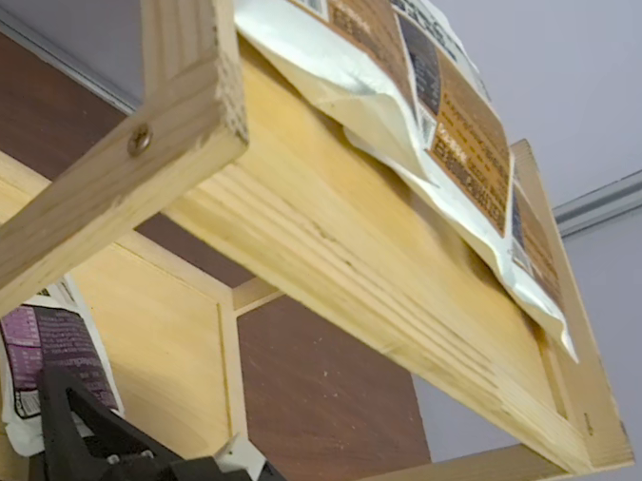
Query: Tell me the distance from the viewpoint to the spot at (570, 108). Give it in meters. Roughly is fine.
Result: Around 0.73 meters.
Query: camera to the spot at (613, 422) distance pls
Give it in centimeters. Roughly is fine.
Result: It's 36 centimeters away.
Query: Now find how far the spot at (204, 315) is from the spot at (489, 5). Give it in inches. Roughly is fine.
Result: ~12 inches
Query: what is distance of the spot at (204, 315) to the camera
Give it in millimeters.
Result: 465 millimeters.
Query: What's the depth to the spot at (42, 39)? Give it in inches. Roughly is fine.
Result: Somewhere near 18 inches.
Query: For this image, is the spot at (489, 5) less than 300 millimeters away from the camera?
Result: No.
